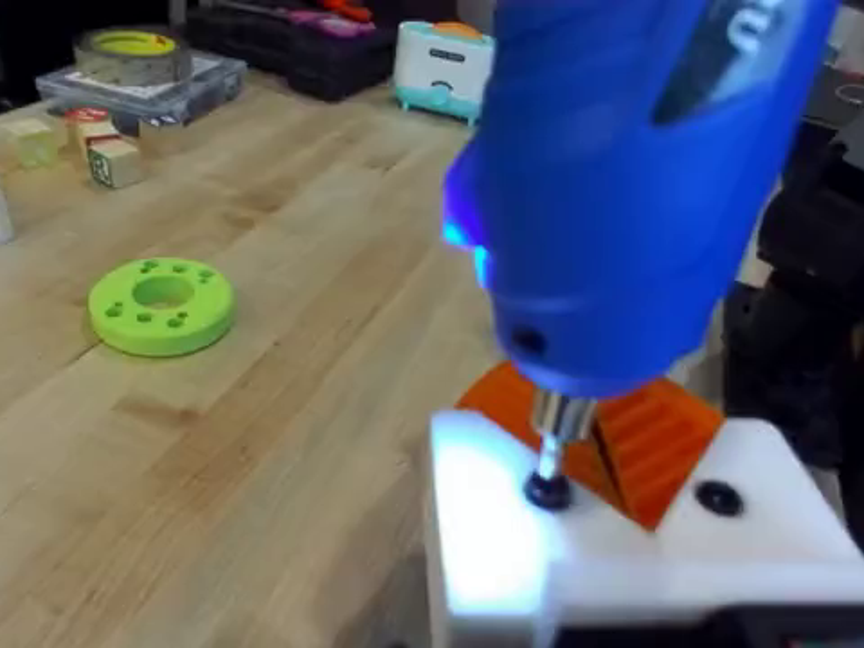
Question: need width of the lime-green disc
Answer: 0.086 m

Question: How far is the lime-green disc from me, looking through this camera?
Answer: 0.438 m

